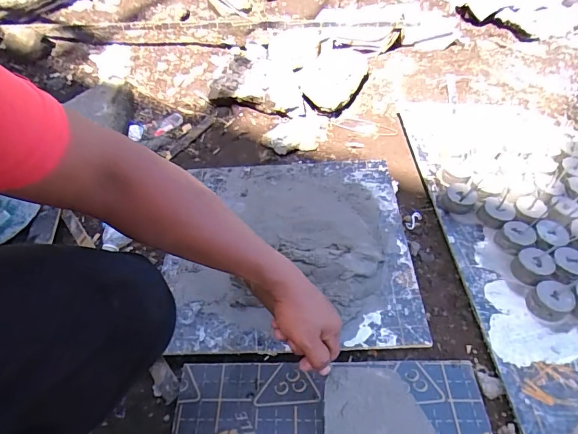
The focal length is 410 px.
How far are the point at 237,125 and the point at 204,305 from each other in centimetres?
53.6

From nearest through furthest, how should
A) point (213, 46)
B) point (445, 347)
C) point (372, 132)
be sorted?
point (445, 347) < point (372, 132) < point (213, 46)

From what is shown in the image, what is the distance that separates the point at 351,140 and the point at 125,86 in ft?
2.174

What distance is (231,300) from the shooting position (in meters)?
0.688

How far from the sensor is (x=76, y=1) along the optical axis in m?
1.389

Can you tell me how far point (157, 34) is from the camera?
129.6 centimetres

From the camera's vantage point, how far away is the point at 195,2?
1453 millimetres

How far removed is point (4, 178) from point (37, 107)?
0.203 feet

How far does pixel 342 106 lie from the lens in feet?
3.399

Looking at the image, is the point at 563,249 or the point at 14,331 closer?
the point at 14,331

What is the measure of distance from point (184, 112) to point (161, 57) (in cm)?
28.2

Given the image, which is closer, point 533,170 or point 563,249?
point 563,249

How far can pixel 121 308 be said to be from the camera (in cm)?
37.2

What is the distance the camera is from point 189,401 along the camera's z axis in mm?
575

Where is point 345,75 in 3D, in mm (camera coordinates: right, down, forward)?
(139, -349, 1021)

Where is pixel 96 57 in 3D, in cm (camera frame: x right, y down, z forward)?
(-60.5, -50.1, 127.9)

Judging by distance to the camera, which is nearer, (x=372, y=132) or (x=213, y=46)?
(x=372, y=132)

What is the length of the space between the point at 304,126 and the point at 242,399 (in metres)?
0.679

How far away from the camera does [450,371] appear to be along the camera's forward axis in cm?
59.4

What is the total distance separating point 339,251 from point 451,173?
1.047ft

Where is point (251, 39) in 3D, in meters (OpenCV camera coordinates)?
(-0.116, -0.555, 1.282)

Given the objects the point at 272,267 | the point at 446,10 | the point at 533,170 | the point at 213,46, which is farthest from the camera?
the point at 446,10

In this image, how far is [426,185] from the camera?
82.1 cm
